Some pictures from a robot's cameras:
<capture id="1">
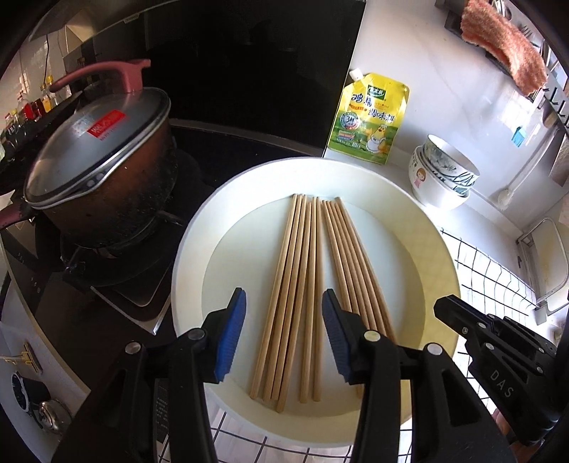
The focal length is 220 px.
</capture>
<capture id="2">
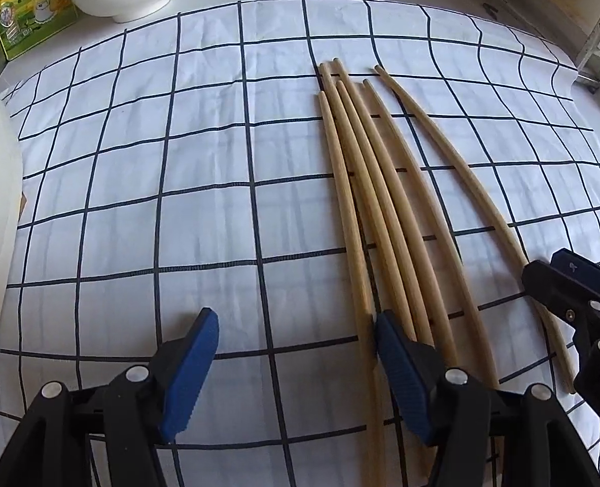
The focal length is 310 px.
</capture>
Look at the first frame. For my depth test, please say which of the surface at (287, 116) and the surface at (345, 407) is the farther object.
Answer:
the surface at (287, 116)
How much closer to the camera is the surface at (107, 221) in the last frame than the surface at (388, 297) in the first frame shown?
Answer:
8.9 cm
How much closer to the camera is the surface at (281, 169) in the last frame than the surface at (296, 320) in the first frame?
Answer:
4.7 cm
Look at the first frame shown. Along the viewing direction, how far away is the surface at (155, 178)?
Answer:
18.0 cm
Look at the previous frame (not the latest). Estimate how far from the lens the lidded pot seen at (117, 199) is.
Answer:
14.5 cm
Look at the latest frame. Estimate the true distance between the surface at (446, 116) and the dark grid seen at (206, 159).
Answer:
15.0 cm
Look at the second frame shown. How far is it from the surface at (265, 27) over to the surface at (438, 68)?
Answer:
13.3 cm
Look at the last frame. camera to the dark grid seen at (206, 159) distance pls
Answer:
15.3 cm
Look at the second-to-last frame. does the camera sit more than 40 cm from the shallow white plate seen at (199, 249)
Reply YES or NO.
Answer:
NO
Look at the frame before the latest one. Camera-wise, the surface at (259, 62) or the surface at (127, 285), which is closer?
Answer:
the surface at (127, 285)
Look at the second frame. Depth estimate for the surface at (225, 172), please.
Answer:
15.0 cm
